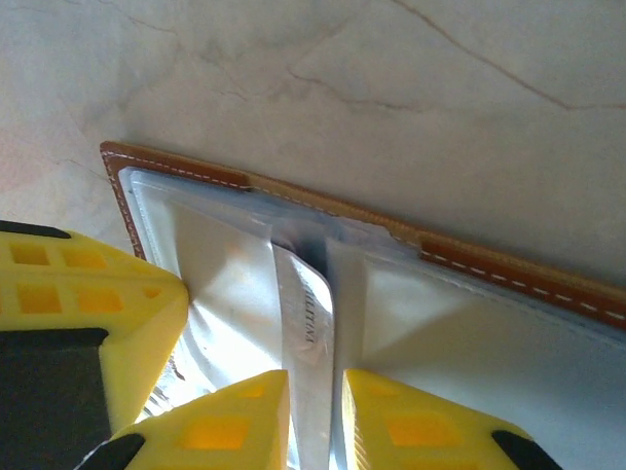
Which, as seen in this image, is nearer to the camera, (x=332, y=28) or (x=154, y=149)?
(x=332, y=28)

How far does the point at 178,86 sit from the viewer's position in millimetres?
93

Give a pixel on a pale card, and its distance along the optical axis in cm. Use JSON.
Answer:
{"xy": [305, 303], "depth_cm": 9.0}

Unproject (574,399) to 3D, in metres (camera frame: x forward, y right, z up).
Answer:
(0.067, 0.044, -0.027)

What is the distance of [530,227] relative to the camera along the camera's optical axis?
2.44 inches

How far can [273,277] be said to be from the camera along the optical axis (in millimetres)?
93

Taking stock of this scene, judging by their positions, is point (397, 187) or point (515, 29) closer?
point (515, 29)

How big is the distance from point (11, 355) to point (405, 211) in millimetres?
75

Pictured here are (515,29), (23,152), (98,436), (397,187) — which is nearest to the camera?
(515,29)

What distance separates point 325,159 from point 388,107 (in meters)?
0.017

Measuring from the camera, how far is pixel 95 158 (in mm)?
135

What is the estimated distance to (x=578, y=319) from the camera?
0.205 feet

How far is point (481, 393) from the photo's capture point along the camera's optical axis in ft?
0.251

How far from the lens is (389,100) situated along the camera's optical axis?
0.065 meters

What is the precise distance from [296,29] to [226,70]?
0.066 feet

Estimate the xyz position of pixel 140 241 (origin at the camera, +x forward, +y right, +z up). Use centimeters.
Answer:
(12.9, -5.5, -0.2)

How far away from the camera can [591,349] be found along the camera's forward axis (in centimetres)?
6.2

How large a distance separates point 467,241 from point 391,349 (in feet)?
0.093
